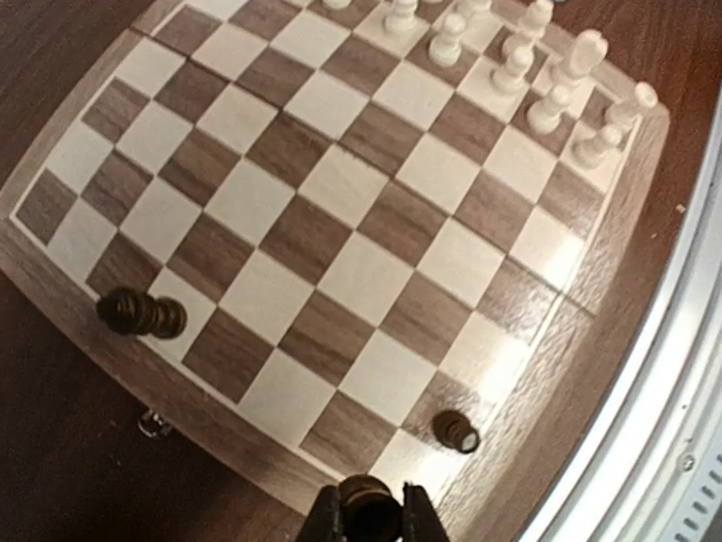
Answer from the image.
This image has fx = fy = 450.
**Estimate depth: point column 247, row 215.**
0.190 m

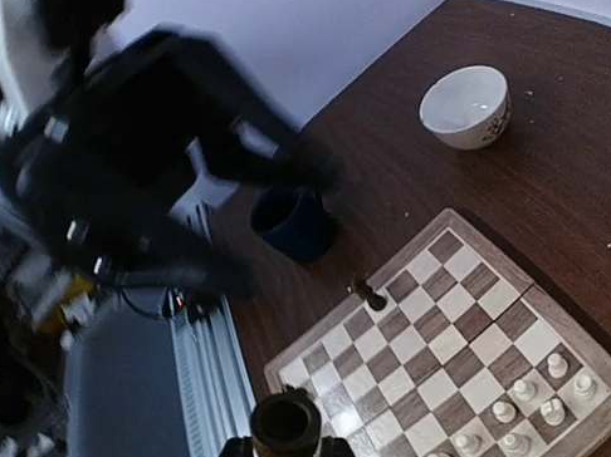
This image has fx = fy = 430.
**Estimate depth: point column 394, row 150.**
0.609 m

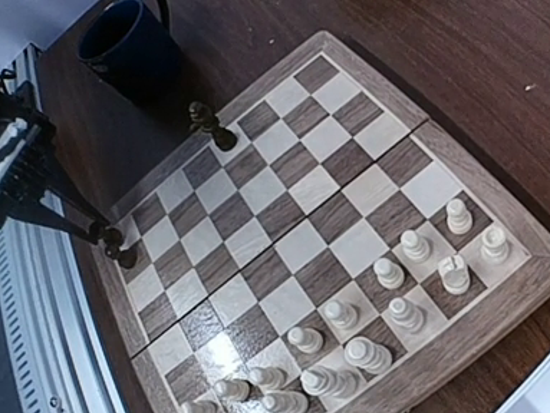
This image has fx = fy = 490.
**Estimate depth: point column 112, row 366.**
0.392 m

